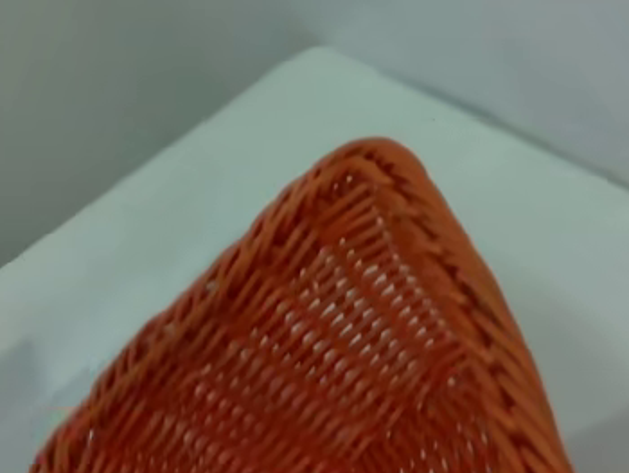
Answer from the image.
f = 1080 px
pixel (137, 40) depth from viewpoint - 116 centimetres.
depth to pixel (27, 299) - 90 centimetres.
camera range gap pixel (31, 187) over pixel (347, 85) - 25 centimetres.
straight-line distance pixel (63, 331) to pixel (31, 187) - 34 centimetres.
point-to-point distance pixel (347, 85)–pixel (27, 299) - 31 centimetres.
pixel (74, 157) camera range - 116 centimetres.
